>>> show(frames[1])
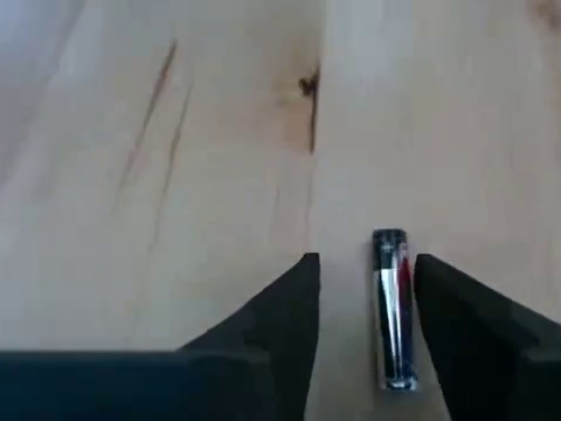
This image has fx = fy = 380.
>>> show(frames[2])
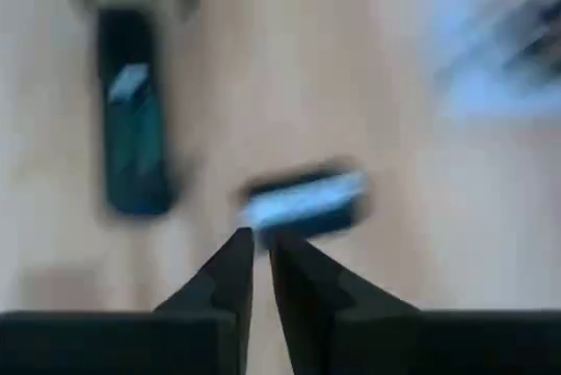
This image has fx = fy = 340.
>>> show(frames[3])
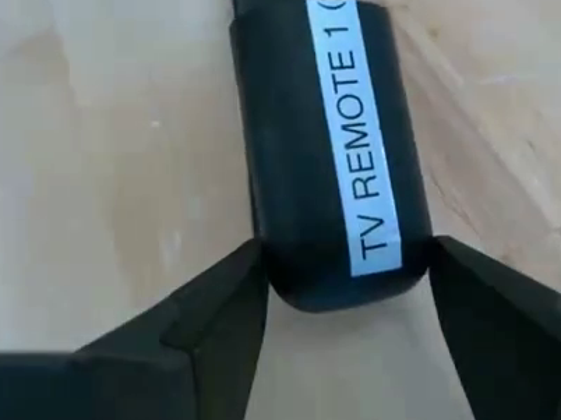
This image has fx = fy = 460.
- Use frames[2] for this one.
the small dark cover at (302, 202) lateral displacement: right 29mm
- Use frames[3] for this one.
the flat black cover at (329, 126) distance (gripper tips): 33mm
